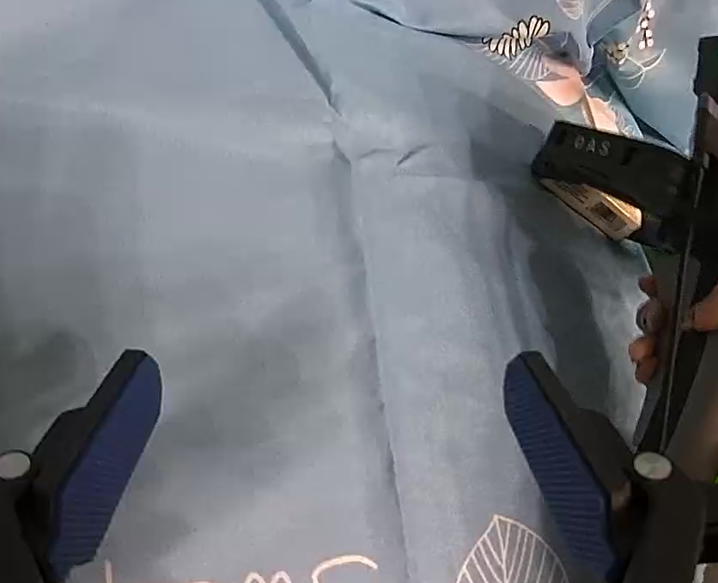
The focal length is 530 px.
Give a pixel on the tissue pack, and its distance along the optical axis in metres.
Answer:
[595, 209], 0.302 metres

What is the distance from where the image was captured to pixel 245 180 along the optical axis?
0.209 metres

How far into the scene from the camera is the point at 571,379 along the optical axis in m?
0.244

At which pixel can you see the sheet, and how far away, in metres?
(166,88), 0.211 metres

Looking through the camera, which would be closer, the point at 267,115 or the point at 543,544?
the point at 543,544

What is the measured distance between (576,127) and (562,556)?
19.9 centimetres

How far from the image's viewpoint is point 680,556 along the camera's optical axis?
0.188 feet

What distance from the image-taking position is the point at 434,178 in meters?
0.261

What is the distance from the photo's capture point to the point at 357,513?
17.1 centimetres

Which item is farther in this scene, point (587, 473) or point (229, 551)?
point (229, 551)

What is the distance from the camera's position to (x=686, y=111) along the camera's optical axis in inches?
17.30

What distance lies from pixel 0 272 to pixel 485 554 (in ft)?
0.663

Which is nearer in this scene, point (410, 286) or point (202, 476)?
point (202, 476)

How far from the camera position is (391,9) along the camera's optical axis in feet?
1.064

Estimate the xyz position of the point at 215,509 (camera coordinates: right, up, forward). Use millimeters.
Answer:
(-44, -69, 151)

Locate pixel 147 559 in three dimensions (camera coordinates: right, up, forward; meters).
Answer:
(-0.061, -0.082, 0.134)

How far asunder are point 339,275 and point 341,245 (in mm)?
14

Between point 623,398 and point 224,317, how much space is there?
0.210 meters

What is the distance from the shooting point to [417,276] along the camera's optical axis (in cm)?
22.7
